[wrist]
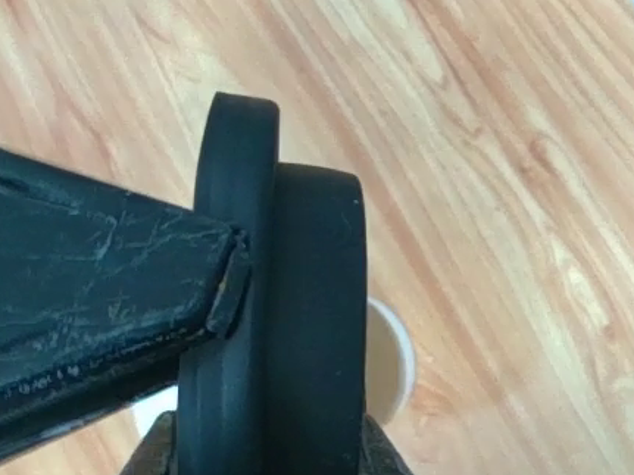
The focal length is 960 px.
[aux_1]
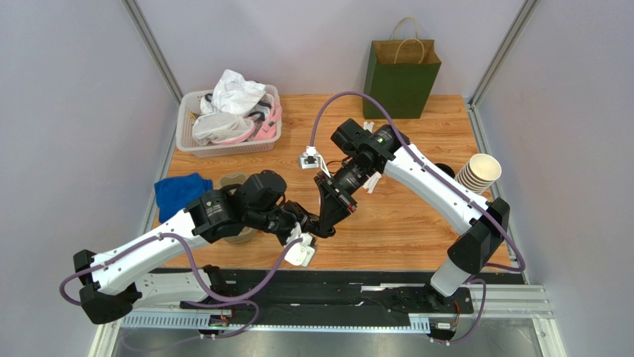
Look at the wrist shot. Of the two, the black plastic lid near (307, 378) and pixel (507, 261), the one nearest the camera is the black plastic lid near (307, 378).
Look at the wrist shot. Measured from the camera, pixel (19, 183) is 0.101 m away.
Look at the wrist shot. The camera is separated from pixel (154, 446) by 0.124 m.
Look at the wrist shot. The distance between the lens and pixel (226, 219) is 0.112 m.
